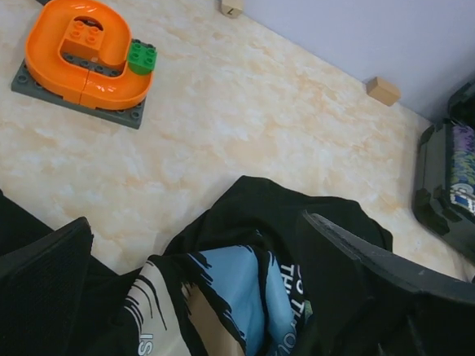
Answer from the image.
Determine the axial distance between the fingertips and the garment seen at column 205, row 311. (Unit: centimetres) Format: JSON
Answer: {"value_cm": 1.1}
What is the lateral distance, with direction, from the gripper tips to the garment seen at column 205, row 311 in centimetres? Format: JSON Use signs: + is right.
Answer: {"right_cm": 0.6}
